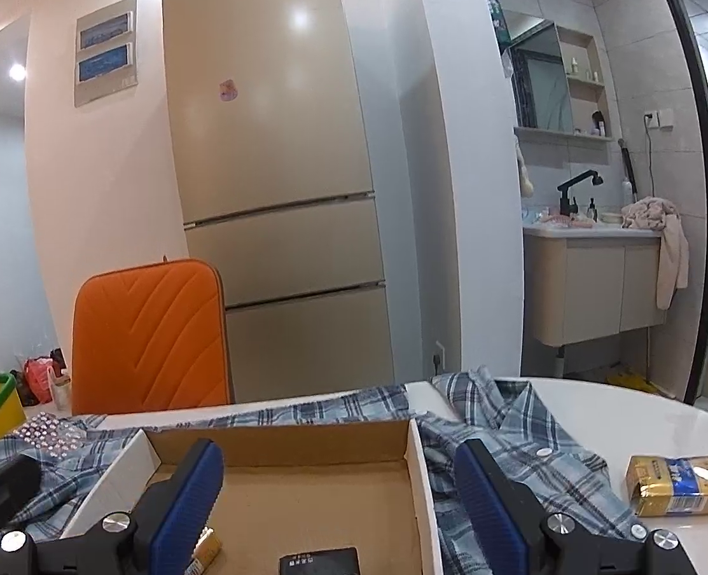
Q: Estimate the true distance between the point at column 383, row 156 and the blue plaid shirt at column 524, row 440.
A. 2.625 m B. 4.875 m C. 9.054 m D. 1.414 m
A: D. 1.414 m
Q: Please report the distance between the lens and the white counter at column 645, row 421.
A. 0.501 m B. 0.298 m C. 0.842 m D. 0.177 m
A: B. 0.298 m
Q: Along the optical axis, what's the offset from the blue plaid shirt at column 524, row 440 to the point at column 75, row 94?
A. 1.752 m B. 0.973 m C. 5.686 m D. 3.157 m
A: B. 0.973 m
